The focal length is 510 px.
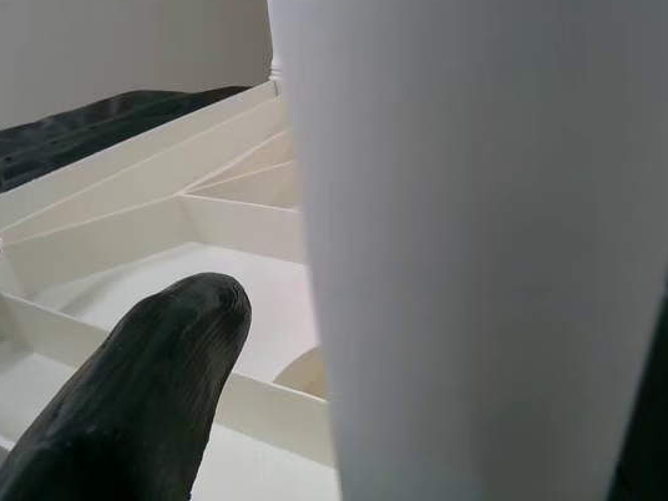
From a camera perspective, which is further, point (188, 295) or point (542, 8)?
point (188, 295)

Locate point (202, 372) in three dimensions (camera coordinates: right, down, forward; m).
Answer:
(-0.020, 0.018, 0.077)

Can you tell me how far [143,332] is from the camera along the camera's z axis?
71 mm

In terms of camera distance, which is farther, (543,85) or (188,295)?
(188,295)

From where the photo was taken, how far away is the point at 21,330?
21.7 cm

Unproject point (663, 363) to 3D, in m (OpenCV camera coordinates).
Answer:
(0.044, 0.015, 0.065)

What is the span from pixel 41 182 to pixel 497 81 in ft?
1.03

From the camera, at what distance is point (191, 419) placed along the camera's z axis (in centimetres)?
7.3

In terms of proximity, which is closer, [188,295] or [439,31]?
[439,31]

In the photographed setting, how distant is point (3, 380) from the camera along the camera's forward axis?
20.7 centimetres

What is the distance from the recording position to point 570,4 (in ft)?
0.16

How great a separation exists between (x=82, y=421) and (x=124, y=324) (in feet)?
0.06

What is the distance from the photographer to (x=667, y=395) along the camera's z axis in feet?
0.21

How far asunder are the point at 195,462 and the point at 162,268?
20.7cm

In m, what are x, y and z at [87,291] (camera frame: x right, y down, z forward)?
(-0.126, 0.021, 0.259)

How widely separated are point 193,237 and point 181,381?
0.763ft

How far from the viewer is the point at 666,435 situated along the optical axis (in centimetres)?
6.5

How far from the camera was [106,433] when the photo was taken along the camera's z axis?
5.9cm

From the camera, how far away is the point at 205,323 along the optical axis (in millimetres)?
79
